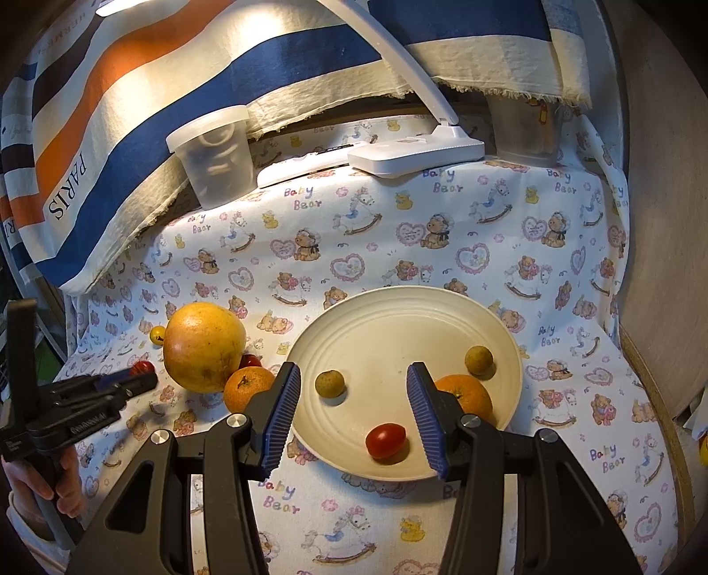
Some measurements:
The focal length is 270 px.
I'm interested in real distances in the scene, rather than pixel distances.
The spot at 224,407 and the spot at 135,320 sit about 12 inches from each other.
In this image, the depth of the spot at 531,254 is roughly 9 inches.
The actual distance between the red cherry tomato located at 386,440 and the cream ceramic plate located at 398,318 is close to 5 inches.
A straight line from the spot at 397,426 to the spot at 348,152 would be 10 inches long.
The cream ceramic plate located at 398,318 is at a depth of 11 inches.
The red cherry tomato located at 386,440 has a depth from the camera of 6 inches.
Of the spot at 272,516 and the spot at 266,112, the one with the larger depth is the spot at 266,112.
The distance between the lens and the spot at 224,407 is 9 inches.
